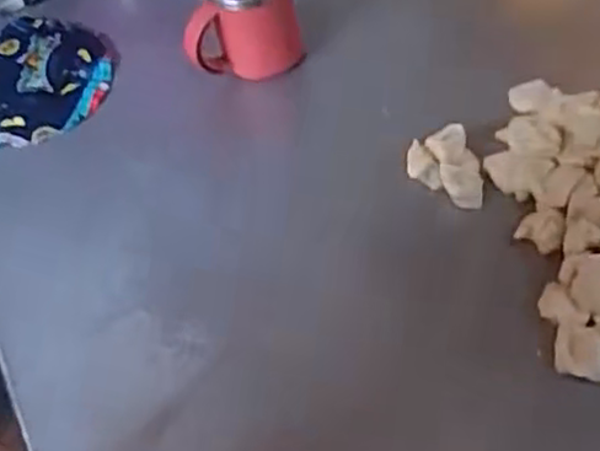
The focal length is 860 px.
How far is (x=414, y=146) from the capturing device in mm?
784

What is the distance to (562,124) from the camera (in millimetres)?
732

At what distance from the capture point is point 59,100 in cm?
92.4

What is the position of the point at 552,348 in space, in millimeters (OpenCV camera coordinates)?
(196, 96, 658)

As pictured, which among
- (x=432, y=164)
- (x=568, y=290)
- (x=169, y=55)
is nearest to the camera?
(x=568, y=290)

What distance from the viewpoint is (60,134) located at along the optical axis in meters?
0.913

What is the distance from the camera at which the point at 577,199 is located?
2.295 ft

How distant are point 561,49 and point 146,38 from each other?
509mm

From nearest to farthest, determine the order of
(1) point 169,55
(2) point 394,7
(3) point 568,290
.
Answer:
(3) point 568,290
(1) point 169,55
(2) point 394,7

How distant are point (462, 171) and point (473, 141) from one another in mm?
49

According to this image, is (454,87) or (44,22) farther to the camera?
(454,87)

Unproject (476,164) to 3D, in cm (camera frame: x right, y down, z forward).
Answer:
(15.9, -5.5, 76.8)

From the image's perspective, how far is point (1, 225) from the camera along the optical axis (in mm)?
880

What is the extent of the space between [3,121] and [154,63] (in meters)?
0.177

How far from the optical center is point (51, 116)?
91.4 centimetres

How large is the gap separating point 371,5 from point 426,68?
0.109 meters

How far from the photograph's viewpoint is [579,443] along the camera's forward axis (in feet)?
2.021

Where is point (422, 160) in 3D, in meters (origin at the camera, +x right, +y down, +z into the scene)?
(0.111, -0.059, 0.772)

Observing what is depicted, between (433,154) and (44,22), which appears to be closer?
(433,154)

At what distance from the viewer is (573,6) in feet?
3.420

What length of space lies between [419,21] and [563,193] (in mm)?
466

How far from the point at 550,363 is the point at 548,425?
1.93 inches

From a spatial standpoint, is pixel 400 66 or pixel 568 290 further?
pixel 400 66
